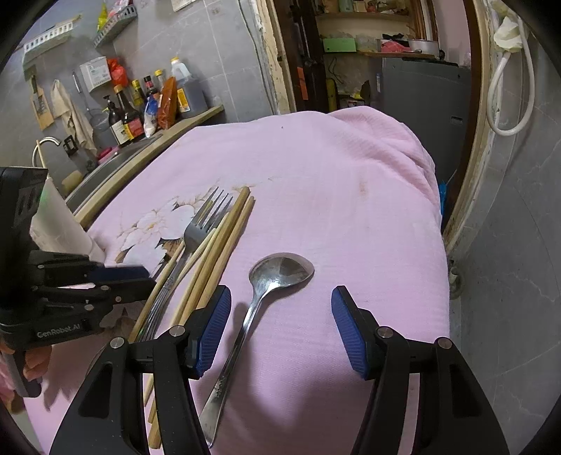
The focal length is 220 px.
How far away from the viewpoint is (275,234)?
17.7 cm

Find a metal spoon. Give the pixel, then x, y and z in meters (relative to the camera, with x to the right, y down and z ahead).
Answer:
(267, 291), at (-0.007, 0.037, 0.135)

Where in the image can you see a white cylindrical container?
[60,217]

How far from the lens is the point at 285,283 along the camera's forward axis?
13.4 cm

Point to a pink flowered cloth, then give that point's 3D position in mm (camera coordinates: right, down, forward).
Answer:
(333,193), at (52, -38, 195)

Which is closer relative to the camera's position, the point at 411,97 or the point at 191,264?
the point at 191,264

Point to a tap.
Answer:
(50,139)

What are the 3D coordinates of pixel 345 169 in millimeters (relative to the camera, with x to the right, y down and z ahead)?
(72, -69, 217)

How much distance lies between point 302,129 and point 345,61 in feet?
5.68

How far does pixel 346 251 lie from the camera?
0.484ft

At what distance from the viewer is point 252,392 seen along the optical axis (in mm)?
96

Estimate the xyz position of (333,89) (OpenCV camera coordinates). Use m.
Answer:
(0.437, -1.132, 1.374)

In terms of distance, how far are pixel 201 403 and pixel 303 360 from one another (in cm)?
6.9

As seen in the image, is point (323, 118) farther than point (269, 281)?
Yes

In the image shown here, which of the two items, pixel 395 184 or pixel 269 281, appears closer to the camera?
pixel 269 281

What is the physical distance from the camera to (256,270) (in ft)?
0.49

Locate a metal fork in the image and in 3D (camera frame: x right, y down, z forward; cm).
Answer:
[196,231], at (-8.0, -0.2, 20.3)

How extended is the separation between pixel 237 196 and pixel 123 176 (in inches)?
15.21

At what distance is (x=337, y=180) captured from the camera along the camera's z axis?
0.21m

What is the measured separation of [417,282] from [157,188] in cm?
34.6

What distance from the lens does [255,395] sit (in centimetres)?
9.4

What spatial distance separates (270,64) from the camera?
53.4 centimetres
